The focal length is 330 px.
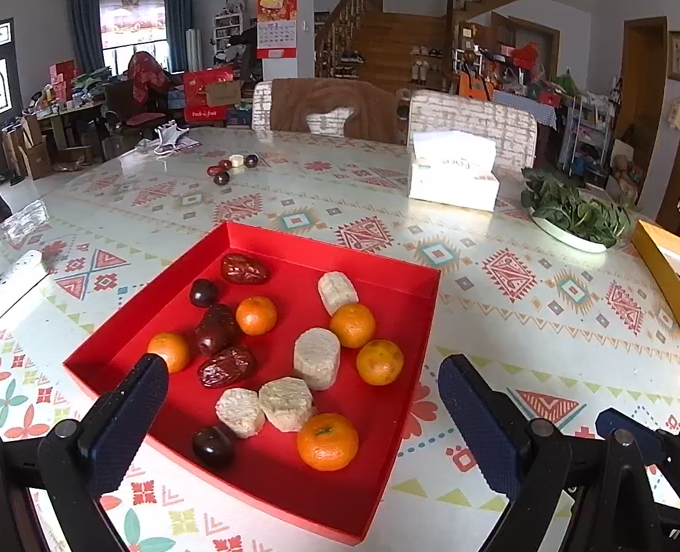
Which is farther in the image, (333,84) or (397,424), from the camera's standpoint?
(333,84)

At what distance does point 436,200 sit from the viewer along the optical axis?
484 mm

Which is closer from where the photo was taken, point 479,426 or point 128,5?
point 479,426

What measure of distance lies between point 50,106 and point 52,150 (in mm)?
599

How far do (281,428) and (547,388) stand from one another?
0.217m

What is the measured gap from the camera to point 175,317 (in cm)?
27.3

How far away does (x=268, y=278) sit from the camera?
325mm

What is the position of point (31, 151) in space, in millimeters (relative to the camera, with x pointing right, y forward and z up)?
(-3594, 2437, 1443)

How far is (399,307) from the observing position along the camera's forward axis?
303mm

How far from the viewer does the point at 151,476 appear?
162 mm

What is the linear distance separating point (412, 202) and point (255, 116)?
2.524ft

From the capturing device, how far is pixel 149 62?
8.338 feet

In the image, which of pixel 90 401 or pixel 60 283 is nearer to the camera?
pixel 90 401

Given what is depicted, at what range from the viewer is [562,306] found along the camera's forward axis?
1.031 ft

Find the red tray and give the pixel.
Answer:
(374, 435)

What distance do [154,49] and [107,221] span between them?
6.743 m

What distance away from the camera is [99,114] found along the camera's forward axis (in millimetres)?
2591

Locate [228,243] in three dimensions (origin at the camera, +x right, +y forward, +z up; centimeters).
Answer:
(-12.6, 36.2, 3.7)
